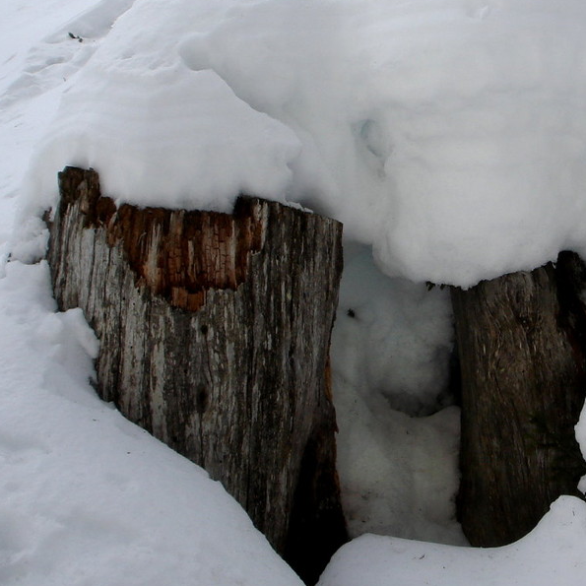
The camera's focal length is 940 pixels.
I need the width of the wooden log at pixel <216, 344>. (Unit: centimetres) Close to 33.5 cm.
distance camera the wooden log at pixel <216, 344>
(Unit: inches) It's roughly 46.8 in from the lens.
